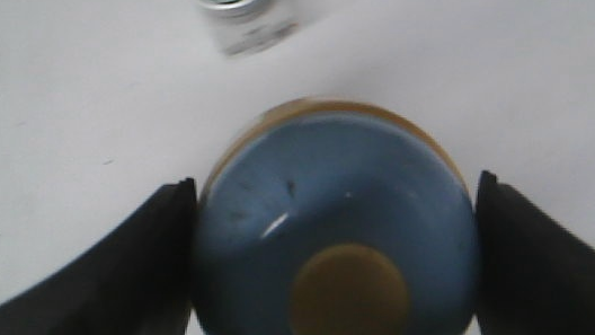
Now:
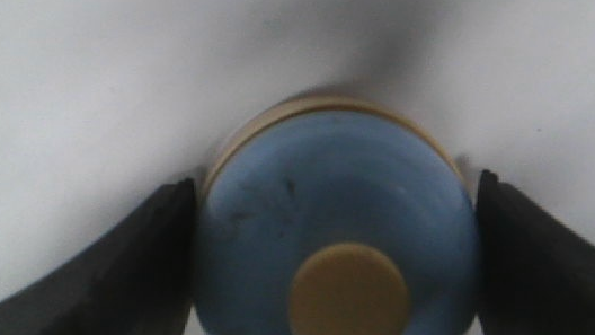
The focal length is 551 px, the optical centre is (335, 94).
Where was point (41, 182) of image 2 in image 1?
hidden
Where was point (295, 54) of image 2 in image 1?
[507, 74]
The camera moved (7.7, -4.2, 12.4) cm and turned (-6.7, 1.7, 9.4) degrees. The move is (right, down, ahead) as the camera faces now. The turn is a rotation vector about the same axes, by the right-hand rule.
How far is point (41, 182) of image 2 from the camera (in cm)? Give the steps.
In image 1: hidden, so can't triangulate
Depth ≈ 12.7 cm
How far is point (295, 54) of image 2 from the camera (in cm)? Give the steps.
In image 1: (507, 74)
Lens distortion: small
Corrected for the turn = (507, 74) rotated by (6.7, -1.7, -9.4) degrees = (481, -17)
Disparity in x = 481 - 295 = 186 px
Pixels from centre = 481 - 335 = 146 px
Depth = (focal length × move right - pixels from centre × move ahead) / disparity = (551 × 7.7 - 146 × 12.4) / 186 = (4242.7 - 1810.4) / 186 = 2432.3 / 186 = 13.1 cm
